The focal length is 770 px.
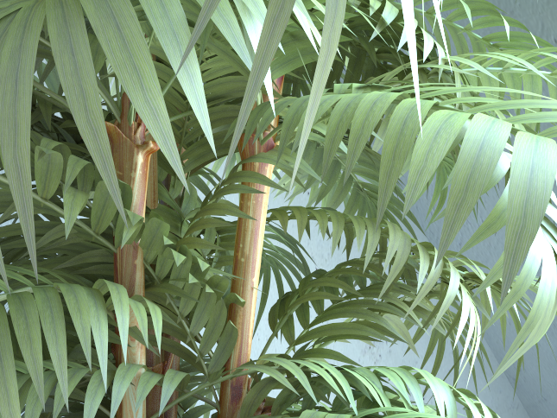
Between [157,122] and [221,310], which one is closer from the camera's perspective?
[157,122]

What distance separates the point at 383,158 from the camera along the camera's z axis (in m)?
0.36

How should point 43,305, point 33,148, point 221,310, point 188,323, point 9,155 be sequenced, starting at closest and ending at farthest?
point 9,155
point 43,305
point 33,148
point 221,310
point 188,323

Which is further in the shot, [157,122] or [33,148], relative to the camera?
[33,148]

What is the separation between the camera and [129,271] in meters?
0.60

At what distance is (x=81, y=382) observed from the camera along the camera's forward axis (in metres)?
0.71

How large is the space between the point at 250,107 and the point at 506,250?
115 mm

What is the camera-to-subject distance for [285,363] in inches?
23.3

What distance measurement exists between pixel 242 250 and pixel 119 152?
13 centimetres

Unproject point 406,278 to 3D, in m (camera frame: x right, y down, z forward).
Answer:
(0.14, 0.08, 0.83)

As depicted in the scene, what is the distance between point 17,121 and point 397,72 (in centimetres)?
48

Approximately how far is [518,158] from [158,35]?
0.15 metres

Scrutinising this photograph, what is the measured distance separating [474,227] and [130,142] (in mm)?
1421

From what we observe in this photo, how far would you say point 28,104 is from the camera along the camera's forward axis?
24 cm

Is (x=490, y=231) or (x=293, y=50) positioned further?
(x=293, y=50)

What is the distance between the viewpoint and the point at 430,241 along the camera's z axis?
6.84 ft

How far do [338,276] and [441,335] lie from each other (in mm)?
198

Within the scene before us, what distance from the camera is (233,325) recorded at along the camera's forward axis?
1.97 feet

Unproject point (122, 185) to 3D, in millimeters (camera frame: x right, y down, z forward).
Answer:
(-113, -17, 556)

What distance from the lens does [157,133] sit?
0.26 m

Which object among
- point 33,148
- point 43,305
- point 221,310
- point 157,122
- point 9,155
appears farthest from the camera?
point 221,310

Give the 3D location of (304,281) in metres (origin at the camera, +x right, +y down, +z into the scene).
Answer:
(0.03, 0.07, 0.77)

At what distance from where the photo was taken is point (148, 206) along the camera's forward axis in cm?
68
